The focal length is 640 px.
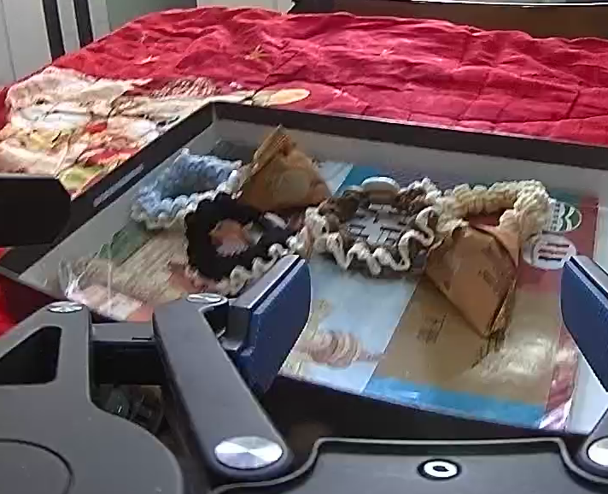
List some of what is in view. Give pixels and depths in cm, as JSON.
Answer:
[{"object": "red-quilted tabletop", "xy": [459, 71], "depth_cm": 52.9}]

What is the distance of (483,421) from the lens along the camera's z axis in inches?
7.70

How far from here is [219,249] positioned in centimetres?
32.9

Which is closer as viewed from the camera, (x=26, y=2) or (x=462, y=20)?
(x=462, y=20)

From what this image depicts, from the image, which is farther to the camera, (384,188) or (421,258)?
(384,188)

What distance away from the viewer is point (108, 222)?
367mm

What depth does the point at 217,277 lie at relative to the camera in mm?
316

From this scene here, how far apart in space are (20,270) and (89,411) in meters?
0.272

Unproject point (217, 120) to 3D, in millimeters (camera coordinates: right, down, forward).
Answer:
(-63, -88, 446)

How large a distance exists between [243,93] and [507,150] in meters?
0.268

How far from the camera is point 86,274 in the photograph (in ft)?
1.103

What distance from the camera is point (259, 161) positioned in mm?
357

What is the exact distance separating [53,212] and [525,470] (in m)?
0.148

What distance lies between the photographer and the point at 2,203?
6.09 inches

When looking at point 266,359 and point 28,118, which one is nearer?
point 266,359

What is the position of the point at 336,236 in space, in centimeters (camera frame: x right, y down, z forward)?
(1.7, -0.6, 32.9)

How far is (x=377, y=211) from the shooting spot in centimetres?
35.6

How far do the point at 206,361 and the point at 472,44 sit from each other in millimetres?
580
